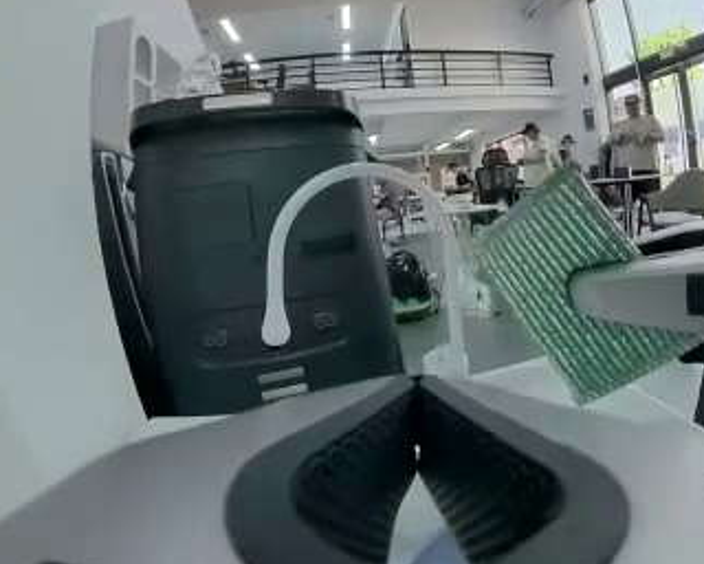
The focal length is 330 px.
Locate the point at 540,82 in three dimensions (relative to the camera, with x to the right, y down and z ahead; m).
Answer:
(3.851, -4.068, 5.326)

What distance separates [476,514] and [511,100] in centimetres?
711.4

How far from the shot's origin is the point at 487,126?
5840 millimetres

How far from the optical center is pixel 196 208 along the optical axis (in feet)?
2.15

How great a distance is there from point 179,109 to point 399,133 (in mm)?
6127

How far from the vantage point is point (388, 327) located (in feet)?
2.71

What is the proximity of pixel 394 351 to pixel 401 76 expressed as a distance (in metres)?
6.12

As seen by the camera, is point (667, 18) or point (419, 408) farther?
point (667, 18)

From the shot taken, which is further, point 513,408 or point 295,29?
point 295,29

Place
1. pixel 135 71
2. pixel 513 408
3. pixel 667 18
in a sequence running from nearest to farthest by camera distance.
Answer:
1. pixel 513 408
2. pixel 135 71
3. pixel 667 18

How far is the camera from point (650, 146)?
99.05 inches

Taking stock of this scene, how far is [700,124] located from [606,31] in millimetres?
2857

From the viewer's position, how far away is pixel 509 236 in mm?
168

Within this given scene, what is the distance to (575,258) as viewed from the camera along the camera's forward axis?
0.480 ft

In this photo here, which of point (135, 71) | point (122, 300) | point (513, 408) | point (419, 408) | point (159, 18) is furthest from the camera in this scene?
point (159, 18)

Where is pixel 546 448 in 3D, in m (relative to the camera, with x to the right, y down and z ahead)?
(0.042, 0.040, 0.065)

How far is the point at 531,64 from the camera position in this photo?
17.042 ft

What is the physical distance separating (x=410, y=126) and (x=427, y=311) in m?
4.82

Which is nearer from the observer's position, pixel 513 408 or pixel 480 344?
pixel 513 408

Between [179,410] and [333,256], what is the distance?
50.9 cm

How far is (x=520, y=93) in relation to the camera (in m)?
5.34

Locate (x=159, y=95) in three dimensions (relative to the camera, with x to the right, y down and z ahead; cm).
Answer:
(-132.7, -116.0, 187.2)

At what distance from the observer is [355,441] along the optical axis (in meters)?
0.09
